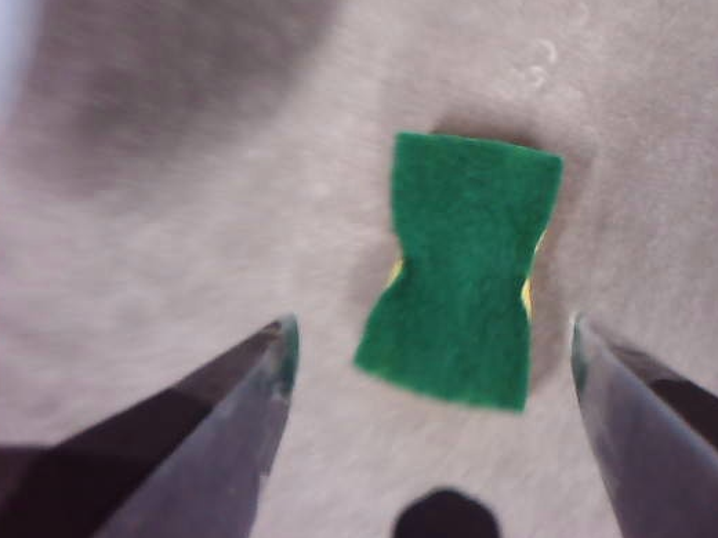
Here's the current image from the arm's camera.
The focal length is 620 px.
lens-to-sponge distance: 0.236m
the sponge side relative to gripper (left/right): Right
